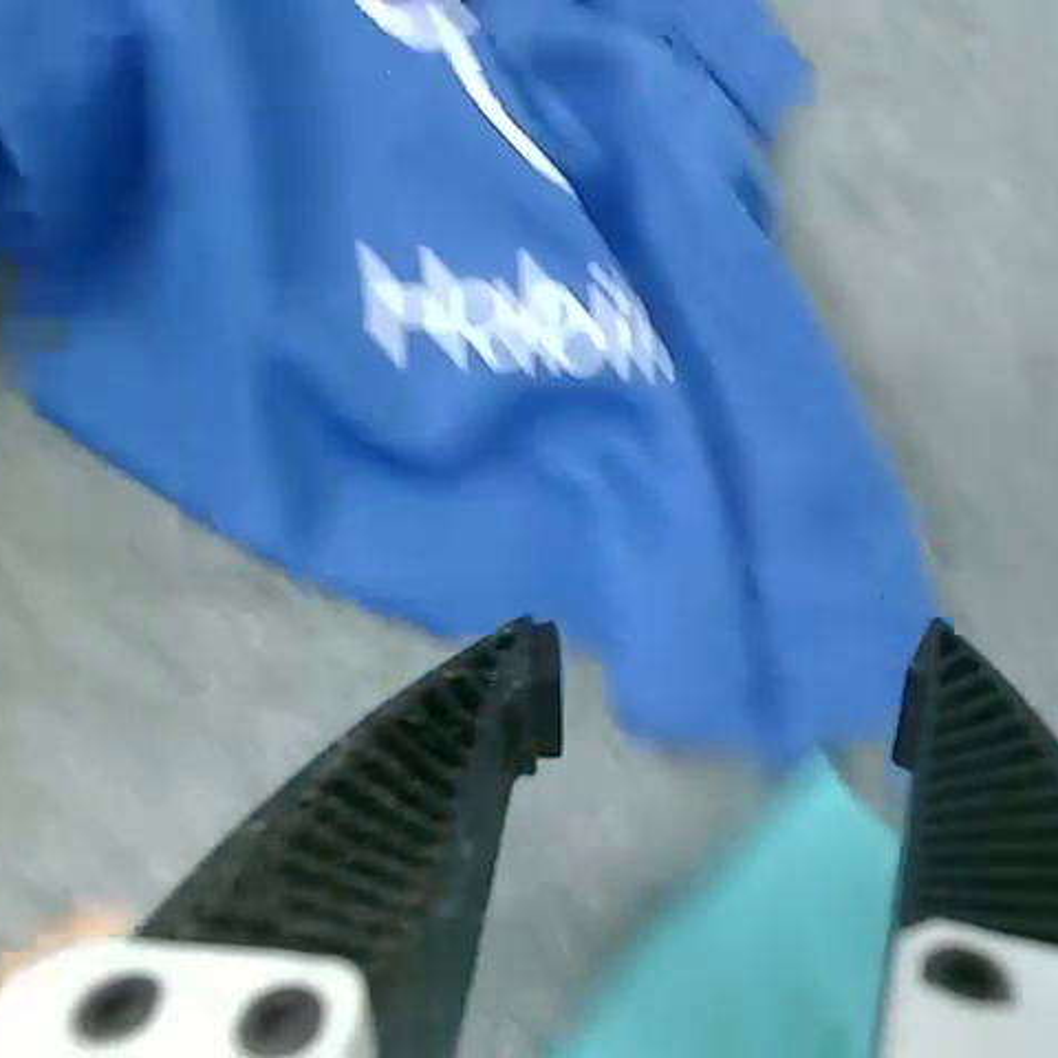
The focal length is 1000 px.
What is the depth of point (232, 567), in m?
0.254
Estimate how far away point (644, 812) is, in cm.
27.8
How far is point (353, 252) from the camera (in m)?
0.245
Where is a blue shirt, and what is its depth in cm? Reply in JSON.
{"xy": [481, 375], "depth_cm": 25.4}
